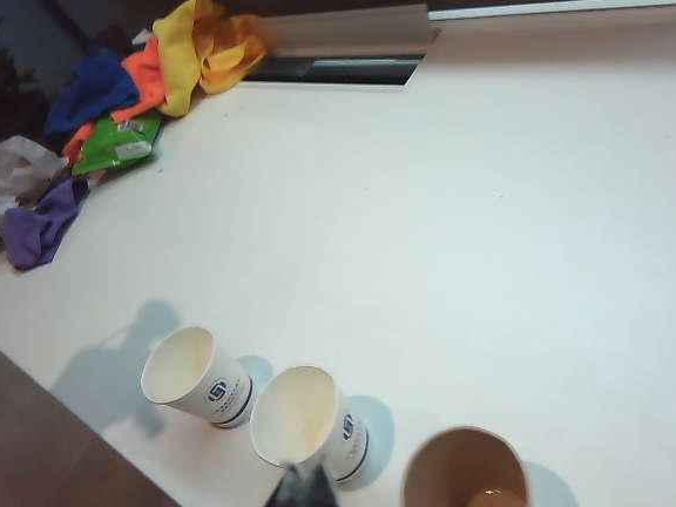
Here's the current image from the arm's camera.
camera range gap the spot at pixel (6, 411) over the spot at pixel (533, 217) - 53.5 in.
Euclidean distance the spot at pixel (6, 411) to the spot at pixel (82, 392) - 60.4 in.
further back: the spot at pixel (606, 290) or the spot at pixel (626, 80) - The spot at pixel (626, 80).
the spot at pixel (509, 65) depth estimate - 26.1 in.
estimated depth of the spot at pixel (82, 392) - 24.9 in.
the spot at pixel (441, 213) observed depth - 22.0 in.
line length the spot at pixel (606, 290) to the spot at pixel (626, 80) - 10.5 in.
